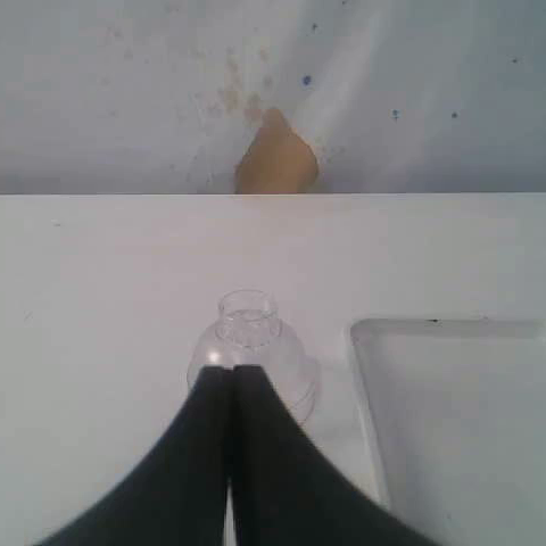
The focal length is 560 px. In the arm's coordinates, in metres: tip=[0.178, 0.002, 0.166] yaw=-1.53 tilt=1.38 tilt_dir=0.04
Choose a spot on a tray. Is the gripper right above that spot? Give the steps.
Tray: at (473, 420)
Spot straight below the gripper: below the picture
Error right in the picture: about 0.162 m
Error up in the picture: about 0.173 m
Picture right, in the arm's axes = (cos(yaw), sin(yaw)) = (cos(-1.53), sin(-1.53)) = (0.041, -0.999)
Picture up, in the arm's axes = (-sin(yaw), cos(yaw)) = (0.999, 0.041)
Move = error right * picture right + error up * picture up = 0.162 * (0.041, -0.999) + 0.173 * (0.999, 0.041) = (0.179, -0.155) m
Goal = tip + move = (0.178, 0.002) + (0.179, -0.155) = (0.357, -0.153) m
Distance to move = sqrt(0.179^2 + (-0.155)^2) = 0.237 m
Lined up (within 0.02 m)? 0.237 >= 0.02, so no
